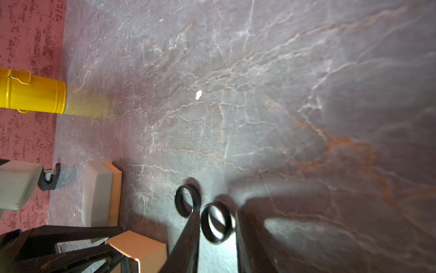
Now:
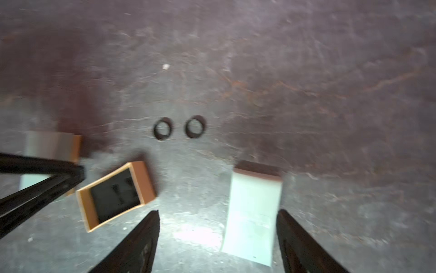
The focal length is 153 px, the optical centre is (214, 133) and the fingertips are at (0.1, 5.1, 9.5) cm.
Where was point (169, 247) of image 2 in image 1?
out of view
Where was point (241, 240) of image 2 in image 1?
out of view
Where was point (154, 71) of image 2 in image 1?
[184, 102]
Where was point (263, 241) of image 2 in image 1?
out of view
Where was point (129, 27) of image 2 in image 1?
[162, 39]
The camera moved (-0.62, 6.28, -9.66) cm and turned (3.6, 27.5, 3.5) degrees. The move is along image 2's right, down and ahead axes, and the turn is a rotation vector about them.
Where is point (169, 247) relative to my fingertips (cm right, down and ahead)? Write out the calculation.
Match in image 1: out of view, so can't triangulate
Depth ≈ 18.4 cm
Right of the camera ≈ -5.5 cm
Down from the camera ≈ 12.8 cm
Offset = (right, down, depth) - fingertips = (-5.5, 12.8, 18.4) - (0.1, 5.1, 9.5) = (-5.6, 7.7, 8.9) cm
Would the fingertips close on that exact spot? no
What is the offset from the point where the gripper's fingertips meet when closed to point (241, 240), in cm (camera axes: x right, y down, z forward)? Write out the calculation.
Match in image 1: out of view, so can't triangulate
Depth ≈ 15.6 cm
Right of the camera ≈ 2.7 cm
Down from the camera ≈ 10.2 cm
Offset = (right, down, depth) - fingertips = (2.7, 10.2, 15.6) - (0.1, 5.1, 9.5) = (2.6, 5.1, 6.1) cm
Would the fingertips close on that exact spot? no
